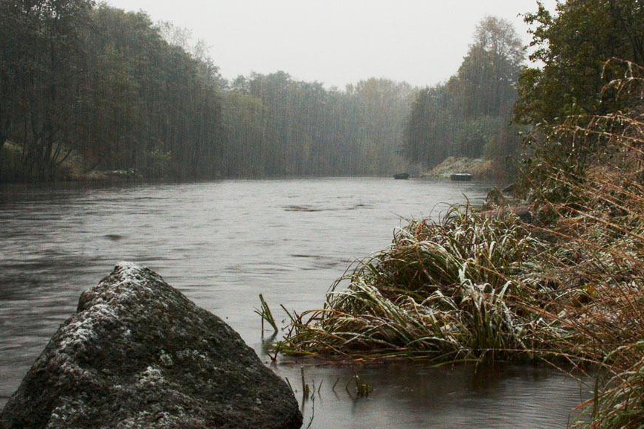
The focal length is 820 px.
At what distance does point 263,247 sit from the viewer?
1483 cm

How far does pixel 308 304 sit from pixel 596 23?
70.4 ft

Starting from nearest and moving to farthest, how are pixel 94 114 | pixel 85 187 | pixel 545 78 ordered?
pixel 545 78, pixel 85 187, pixel 94 114

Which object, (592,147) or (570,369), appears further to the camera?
(592,147)

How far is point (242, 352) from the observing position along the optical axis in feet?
14.2

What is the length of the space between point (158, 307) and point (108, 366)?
542 millimetres

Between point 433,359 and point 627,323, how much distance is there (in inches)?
96.4

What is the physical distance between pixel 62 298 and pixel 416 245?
395 cm

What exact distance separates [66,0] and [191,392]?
50.4 metres

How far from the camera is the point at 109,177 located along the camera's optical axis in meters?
64.7

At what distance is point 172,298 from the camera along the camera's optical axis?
444cm

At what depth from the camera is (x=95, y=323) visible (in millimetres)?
3975

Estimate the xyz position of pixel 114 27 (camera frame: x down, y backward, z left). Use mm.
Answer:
(-17136, -75623, 19088)

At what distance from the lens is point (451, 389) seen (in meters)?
5.17

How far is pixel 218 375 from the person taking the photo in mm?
4068

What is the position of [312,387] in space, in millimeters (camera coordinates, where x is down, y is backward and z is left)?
(1097, -5160, 59)

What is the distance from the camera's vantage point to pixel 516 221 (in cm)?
941

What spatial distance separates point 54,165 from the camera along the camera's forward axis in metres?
56.6

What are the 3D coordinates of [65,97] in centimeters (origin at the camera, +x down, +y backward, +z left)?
(-728, -5102, 1588)

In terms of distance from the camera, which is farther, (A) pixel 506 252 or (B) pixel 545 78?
(B) pixel 545 78

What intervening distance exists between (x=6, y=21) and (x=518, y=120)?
27289 mm

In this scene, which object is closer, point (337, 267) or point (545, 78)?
point (337, 267)

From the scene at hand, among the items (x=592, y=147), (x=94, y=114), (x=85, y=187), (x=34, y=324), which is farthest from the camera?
(x=94, y=114)
